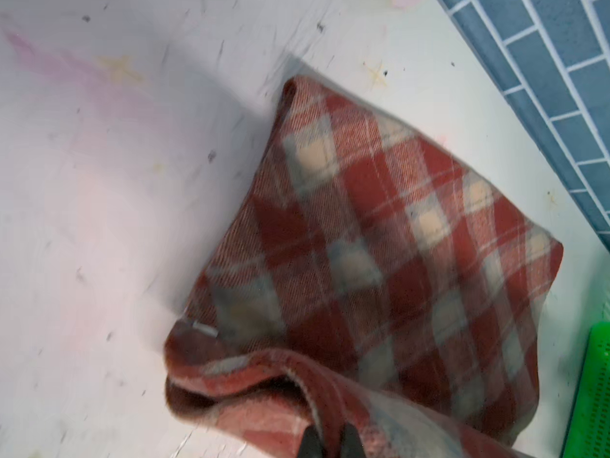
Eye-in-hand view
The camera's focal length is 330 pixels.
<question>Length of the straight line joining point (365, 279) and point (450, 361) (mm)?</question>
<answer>127</answer>
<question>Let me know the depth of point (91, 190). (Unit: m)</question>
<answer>0.196</answer>
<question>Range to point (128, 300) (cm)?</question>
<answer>20.2</answer>
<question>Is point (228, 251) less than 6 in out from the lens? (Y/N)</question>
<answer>N.</answer>
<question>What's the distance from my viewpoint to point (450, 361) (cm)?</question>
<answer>30.2</answer>
